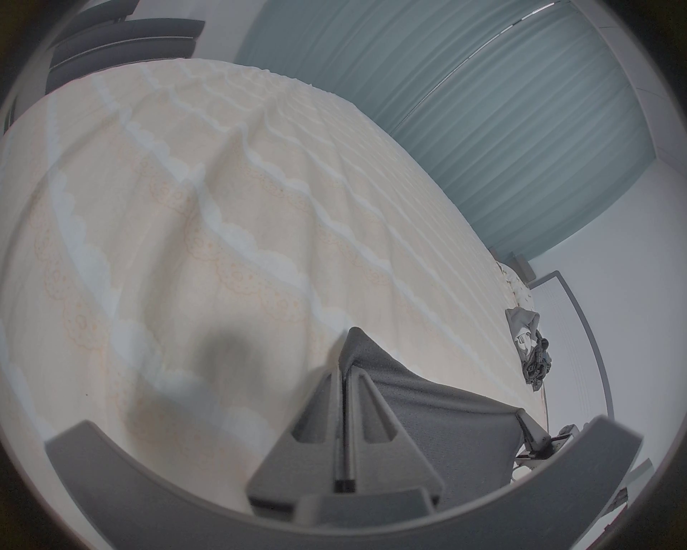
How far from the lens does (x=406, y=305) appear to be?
0.166 meters

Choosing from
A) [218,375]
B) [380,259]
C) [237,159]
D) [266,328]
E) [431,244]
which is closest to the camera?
[218,375]

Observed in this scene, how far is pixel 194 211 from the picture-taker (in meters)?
0.084

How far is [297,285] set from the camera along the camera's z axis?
0.349ft

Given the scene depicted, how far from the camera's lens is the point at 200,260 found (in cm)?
7.8

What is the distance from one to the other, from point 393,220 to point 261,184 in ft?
0.574

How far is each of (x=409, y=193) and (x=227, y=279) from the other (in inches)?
16.14

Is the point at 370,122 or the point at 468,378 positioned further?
the point at 370,122

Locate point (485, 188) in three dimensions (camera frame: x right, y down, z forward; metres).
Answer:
(1.126, -0.678, 1.151)

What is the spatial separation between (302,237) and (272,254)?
0.091 ft

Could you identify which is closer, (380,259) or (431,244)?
(380,259)

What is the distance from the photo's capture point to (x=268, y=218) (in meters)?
0.116

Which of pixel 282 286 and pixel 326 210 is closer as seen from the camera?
pixel 282 286

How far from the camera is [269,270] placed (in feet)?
0.330

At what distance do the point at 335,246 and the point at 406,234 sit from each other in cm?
14.6

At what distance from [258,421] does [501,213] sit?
1879mm

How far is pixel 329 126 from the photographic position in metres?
0.312

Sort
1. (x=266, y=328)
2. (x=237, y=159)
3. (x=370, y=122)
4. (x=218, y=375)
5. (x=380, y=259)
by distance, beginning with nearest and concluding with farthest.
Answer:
(x=218, y=375)
(x=266, y=328)
(x=237, y=159)
(x=380, y=259)
(x=370, y=122)

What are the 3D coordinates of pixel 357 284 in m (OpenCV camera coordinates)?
(0.012, 0.007, 0.140)

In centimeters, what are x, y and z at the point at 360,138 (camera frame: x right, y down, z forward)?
(4.6, -34.2, 40.1)

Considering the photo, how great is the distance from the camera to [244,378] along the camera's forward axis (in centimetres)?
6.7

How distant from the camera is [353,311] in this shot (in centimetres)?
12.4

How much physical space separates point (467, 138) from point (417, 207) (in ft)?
4.187
